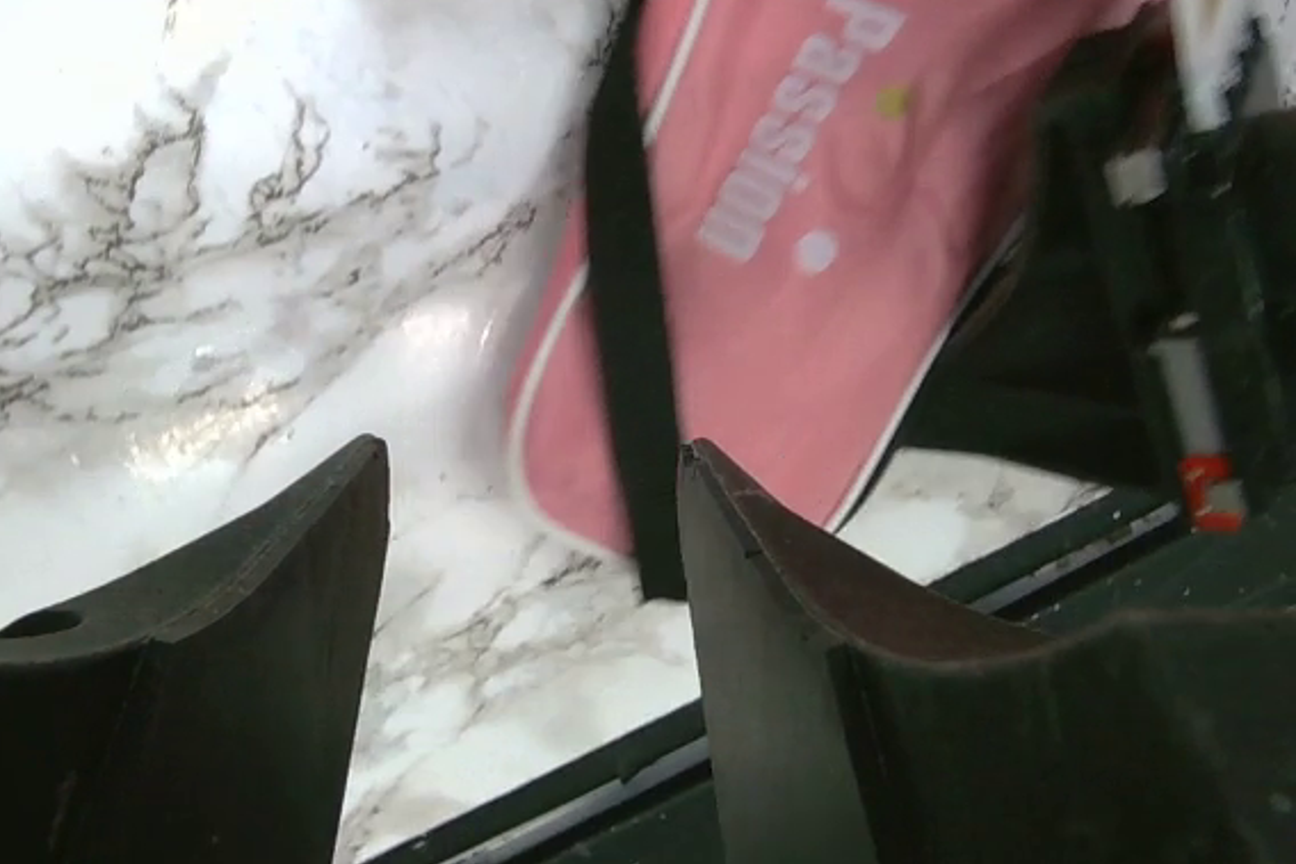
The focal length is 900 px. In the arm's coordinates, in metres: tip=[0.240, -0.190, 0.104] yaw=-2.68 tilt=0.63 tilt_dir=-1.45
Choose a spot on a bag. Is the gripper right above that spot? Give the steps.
Bag: at (847, 33)
Going straight down, the gripper lands at: (465, 315)
Offset right in the image ~ 0.089 m
Offset up in the image ~ 0.070 m
Image right, in the arm's axes = (cos(yaw), sin(yaw)) = (cos(-2.68), sin(-2.68)) = (-0.895, -0.445)
Image up, in the arm's axes = (-sin(yaw), cos(yaw)) = (0.445, -0.895)
Move = offset right * image right + offset up * image up = 0.089 * (-0.895, -0.445) + 0.070 * (0.445, -0.895) = (-0.049, -0.102) m
Target = tip + move = (0.240, -0.190) + (-0.049, -0.102) = (0.191, -0.292) m
Length of the move = sqrt((-0.049)**2 + (-0.102)**2) = 0.113 m
Lined up (within 0.02 m)? 0.113 >= 0.02, so no
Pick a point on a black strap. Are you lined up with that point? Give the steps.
Black strap: at (624, 279)
Going straight down, the gripper lands at: (465, 315)
Offset right in the image ~ 0.036 m
Offset up in the image ~ 0.013 m
Image right, in the arm's axes = (cos(yaw), sin(yaw)) = (cos(-2.68), sin(-2.68)) = (-0.895, -0.445)
Image up, in the arm's axes = (-sin(yaw), cos(yaw)) = (0.445, -0.895)
Move = offset right * image right + offset up * image up = 0.036 * (-0.895, -0.445) + 0.013 * (0.445, -0.895) = (-0.026, -0.028) m
Target = tip + move = (0.240, -0.190) + (-0.026, -0.028) = (0.214, -0.218) m
Length of the move = sqrt((-0.026)**2 + (-0.028)**2) = 0.038 m
Lined up (within 0.02 m)? 0.038 >= 0.02, so no
